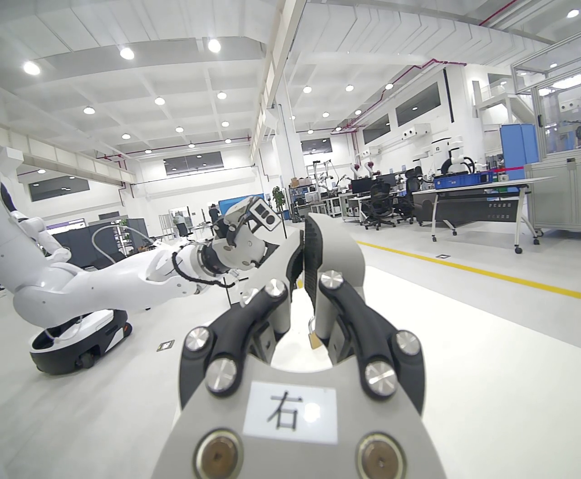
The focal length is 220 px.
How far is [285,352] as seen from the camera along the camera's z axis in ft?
1.428

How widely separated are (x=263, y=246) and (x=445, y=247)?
304.7 cm

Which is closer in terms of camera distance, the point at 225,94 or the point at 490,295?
the point at 490,295

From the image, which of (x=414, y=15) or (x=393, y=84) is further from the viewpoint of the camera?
(x=393, y=84)

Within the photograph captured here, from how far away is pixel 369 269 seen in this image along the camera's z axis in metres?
0.757

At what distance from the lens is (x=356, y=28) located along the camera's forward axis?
298.9 centimetres

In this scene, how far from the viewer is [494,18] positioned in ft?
9.729

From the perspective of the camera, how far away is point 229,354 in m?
0.063

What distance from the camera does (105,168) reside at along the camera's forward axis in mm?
5522

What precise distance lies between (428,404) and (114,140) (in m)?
7.036

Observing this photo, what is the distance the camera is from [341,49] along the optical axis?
3.360 m

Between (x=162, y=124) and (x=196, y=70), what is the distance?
6.731 ft

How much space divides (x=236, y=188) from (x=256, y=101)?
258.8cm

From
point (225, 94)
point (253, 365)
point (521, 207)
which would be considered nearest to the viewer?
point (253, 365)

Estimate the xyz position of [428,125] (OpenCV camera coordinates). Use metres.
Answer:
(3.060, -2.263, 4.911)

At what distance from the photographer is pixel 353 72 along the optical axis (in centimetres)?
429.9

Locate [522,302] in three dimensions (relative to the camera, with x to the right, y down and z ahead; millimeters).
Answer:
(1500, 517, 1328)

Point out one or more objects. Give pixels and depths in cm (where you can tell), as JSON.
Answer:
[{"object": "white table", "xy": [385, 295], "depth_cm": 56.0}, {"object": "small brass padlock", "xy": [314, 339]}]
